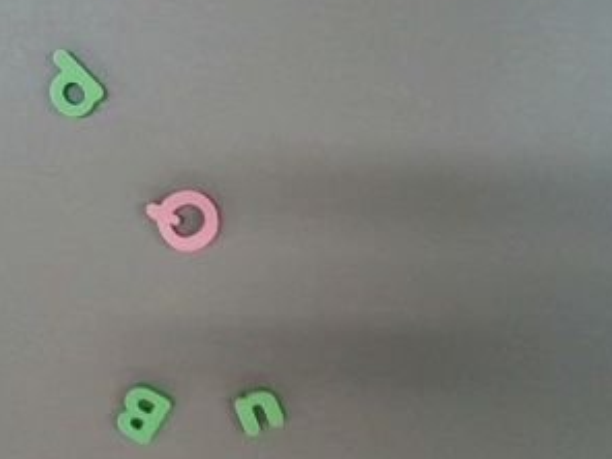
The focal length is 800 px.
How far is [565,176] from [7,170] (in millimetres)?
302

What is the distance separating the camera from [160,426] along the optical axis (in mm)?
451

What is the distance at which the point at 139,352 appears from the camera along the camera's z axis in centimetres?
44.2

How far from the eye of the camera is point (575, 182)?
0.459m

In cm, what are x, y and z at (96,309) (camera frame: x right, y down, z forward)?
(-11.7, 4.4, 43.4)

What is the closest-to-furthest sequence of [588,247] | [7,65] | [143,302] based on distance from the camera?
[7,65], [143,302], [588,247]

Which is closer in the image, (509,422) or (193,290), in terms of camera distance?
(193,290)

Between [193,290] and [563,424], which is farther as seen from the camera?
[563,424]

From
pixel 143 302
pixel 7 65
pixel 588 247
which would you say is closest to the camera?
pixel 7 65

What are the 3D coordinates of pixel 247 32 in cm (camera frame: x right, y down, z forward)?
(-3.2, -10.2, 42.0)

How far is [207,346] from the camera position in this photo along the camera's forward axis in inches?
17.59

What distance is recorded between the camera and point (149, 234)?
431mm

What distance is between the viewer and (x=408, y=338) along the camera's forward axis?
462 mm

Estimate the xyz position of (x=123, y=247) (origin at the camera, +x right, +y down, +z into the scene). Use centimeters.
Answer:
(-10.0, 1.0, 43.1)

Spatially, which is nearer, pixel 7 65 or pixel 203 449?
pixel 7 65

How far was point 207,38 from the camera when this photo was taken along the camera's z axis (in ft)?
1.371

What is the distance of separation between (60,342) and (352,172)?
18.6 centimetres

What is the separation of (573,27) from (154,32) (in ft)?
0.717

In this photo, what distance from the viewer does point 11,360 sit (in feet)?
1.419

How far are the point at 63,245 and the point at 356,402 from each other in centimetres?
18.9

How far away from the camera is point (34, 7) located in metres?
0.403

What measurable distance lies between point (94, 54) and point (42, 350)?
6.49 inches

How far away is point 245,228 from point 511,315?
15.9 centimetres
